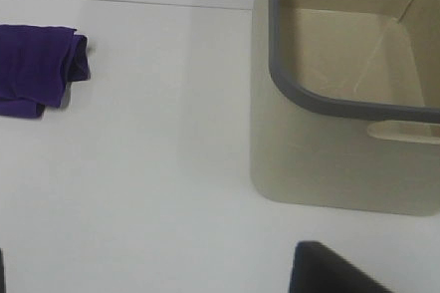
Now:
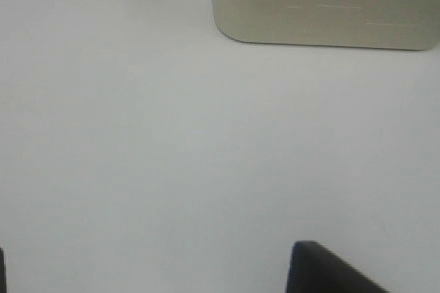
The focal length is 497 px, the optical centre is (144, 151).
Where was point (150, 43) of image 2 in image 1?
[197, 196]
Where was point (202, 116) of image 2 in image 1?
[235, 270]
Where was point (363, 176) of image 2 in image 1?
out of view
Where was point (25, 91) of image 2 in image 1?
[97, 239]
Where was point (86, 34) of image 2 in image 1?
[145, 185]
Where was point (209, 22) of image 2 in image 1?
[246, 177]
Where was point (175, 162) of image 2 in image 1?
out of view
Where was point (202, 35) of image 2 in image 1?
[240, 190]
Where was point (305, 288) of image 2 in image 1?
on the gripper
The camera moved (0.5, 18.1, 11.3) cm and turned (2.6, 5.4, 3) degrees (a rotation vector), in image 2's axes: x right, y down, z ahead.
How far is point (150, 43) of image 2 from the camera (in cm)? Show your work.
Match in image 1: (197, 196)
Lens distortion: small
Without the rotation = (197, 196) rotated by (-2.6, -5.4, -3) degrees = (153, 217)
Parallax in y = 217 − 43 = 174 px
Pixels from centre = 217 − 151 = 66 px
Depth = (focal length × move down − pixels from centre × move ahead) ÷ parallax = (497 × 18.1 − 66 × 11.3) ÷ 174 = (8995.7 − 745.8) ÷ 174 = 8249.9 ÷ 174 = 47.4 cm
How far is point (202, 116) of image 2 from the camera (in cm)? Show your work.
Match in image 1: (235, 270)
Lens distortion: small
Without the rotation = (235, 270) rotated by (-2.6, -5.4, -3) degrees = (195, 289)
Parallax in y = 289 − 116 = 173 px
Pixels from centre = 289 − 151 = 138 px
Depth = (focal length × move down − pixels from centre × move ahead) ÷ parallax = (497 × 18.1 − 138 × 11.3) ÷ 173 = (8995.7 − 1559.4) ÷ 173 = 7436.3 ÷ 173 = 43.0 cm
